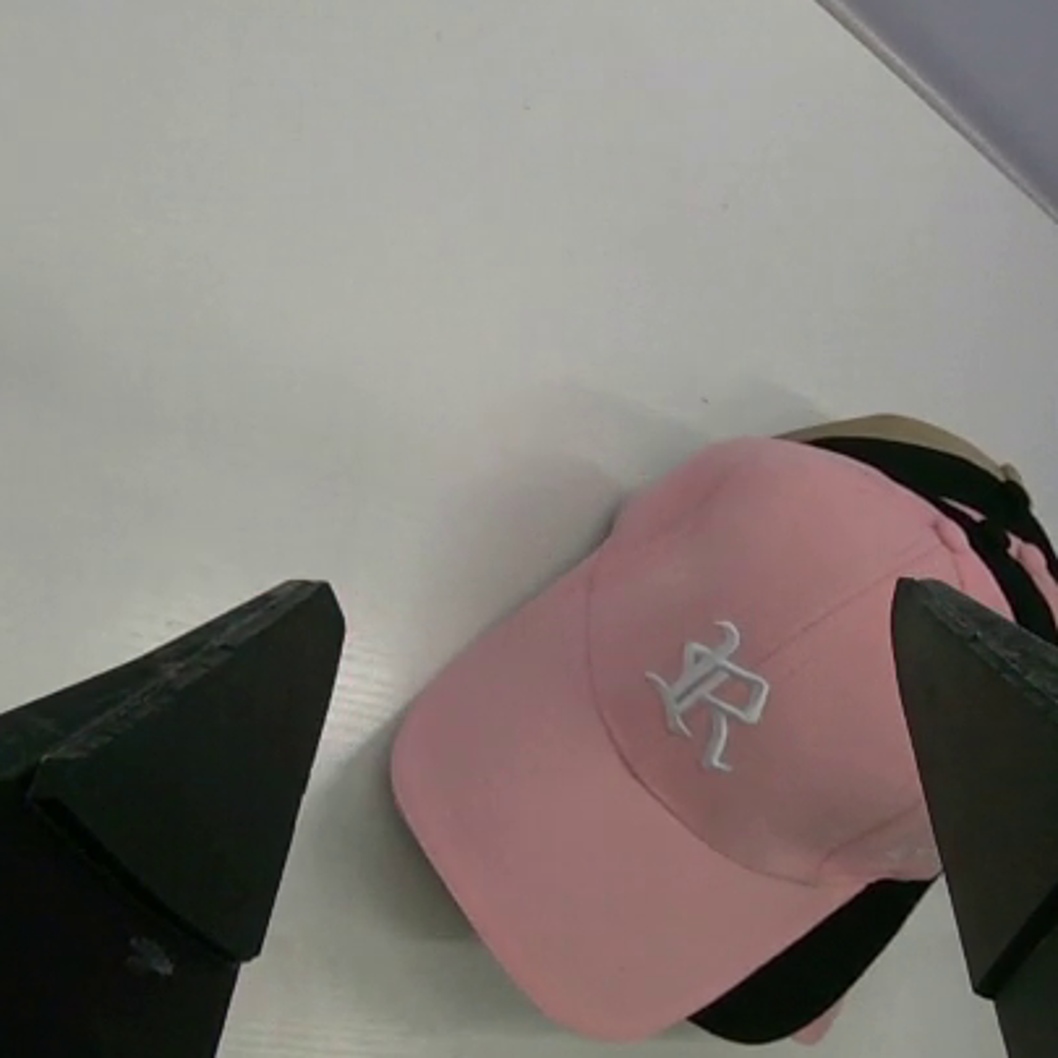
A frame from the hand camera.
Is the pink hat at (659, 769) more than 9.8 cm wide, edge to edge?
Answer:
Yes.
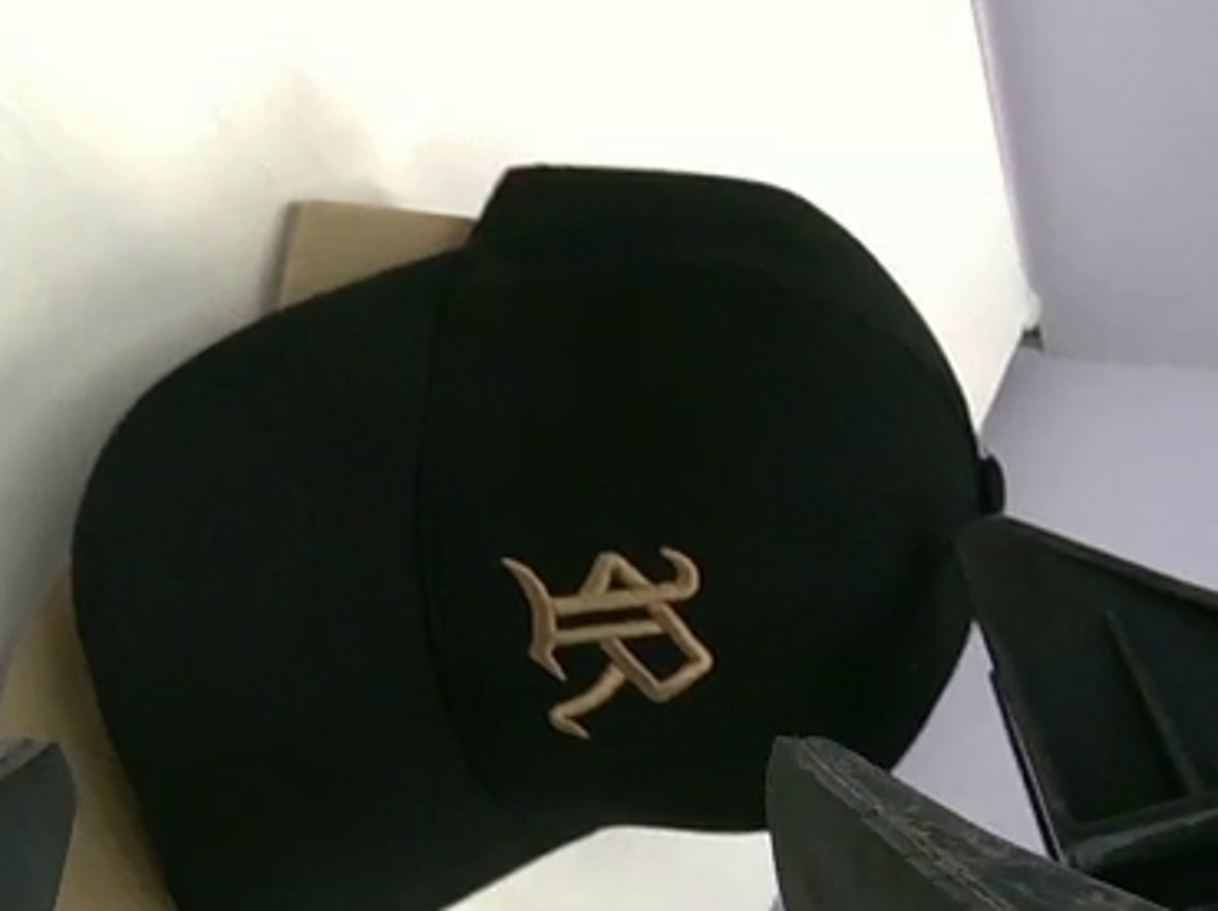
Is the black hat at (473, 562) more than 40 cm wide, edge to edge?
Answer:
No.
